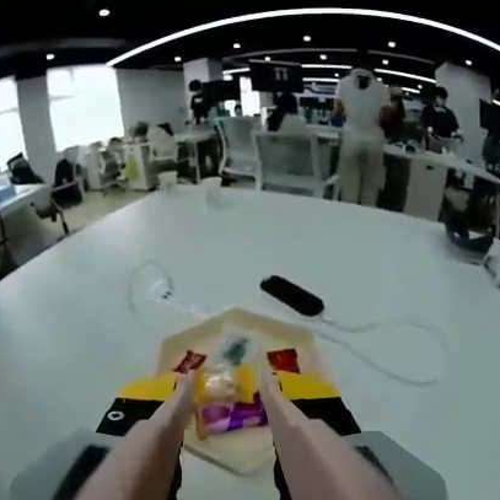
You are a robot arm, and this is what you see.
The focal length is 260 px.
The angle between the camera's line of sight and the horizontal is 30°.
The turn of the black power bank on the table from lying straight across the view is 46°.
